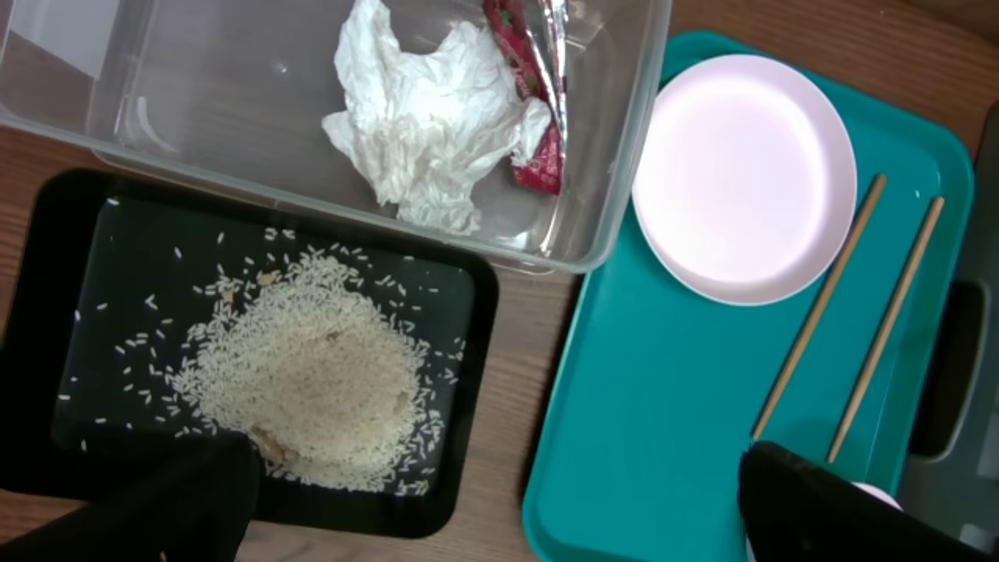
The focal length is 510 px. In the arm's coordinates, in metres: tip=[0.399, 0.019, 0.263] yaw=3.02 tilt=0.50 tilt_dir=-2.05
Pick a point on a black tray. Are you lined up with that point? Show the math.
Black tray: pixel (85, 270)
Going straight down, the gripper lands at: (428, 332)
Gap right in the picture ≈ -0.217 m
Gap up in the picture ≈ 0.040 m
Picture right, in the arm's axes = (cos(yaw), sin(yaw)) = (cos(3.02), sin(3.02)) = (-0.993, 0.121)
Picture up, in the arm's axes = (-sin(yaw), cos(yaw)) = (-0.121, -0.993)
Move = gap right * picture right + gap up * picture up = -0.217 * (-0.993, 0.121) + 0.040 * (-0.121, -0.993) = (0.211, -0.066) m
New position = tip + move = (0.399, 0.019) + (0.211, -0.066) = (0.610, -0.047) m
Distance to move = sqrt(0.211^2 + (-0.066)^2) = 0.221 m
Lined up (within 0.02 m)? 0.221 >= 0.02, so no
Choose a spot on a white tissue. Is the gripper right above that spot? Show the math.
White tissue: pixel (434, 122)
Going straight down, the gripper lands at: (428, 332)
Gap right in the picture ≈ 0.001 m
Gap up in the picture ≈ 0.139 m
Picture right, in the arm's axes = (cos(yaw), sin(yaw)) = (cos(3.02), sin(3.02)) = (-0.993, 0.121)
Picture up, in the arm's axes = (-sin(yaw), cos(yaw)) = (-0.121, -0.993)
Move = gap right * picture right + gap up * picture up = 0.001 * (-0.993, 0.121) + 0.139 * (-0.121, -0.993) = (-0.018, -0.138) m
New position = tip + move = (0.399, 0.019) + (-0.018, -0.138) = (0.381, -0.119) m
Distance to move = sqrt((-0.018)^2 + (-0.138)^2) = 0.139 m
Lined up (within 0.02 m)? 0.139 >= 0.02, so no
